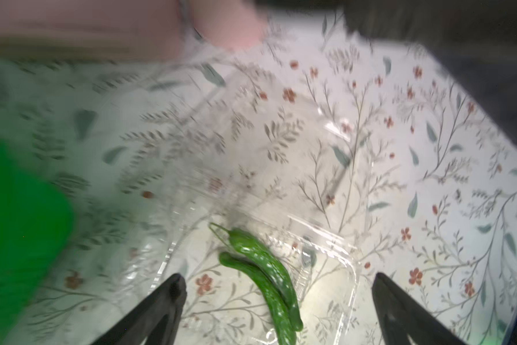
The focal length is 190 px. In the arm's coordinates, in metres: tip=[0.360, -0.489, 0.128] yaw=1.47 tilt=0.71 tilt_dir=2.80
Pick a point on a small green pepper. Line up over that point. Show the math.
Small green pepper: pixel (246, 245)
Spot straight below the gripper: (257, 251)
Gap right in the image ~ -0.010 m
Gap up in the image ~ 0.005 m
Image right, in the arm's axes = (cos(yaw), sin(yaw)) = (cos(1.47), sin(1.47)) = (0.101, 0.995)
Image up, in the arm's axes = (-sin(yaw), cos(yaw)) = (-0.995, 0.101)
Move = gap right * image right + gap up * image up = -0.010 * (0.101, 0.995) + 0.005 * (-0.995, 0.101) = (-0.006, -0.009) m
New position = tip + move = (0.360, -0.489) + (-0.006, -0.009) = (0.354, -0.498) m
Distance to move = sqrt((-0.006)**2 + (-0.009)**2) = 0.011 m
Already lined up (within 0.02 m)? 0.011 < 0.02, so yes
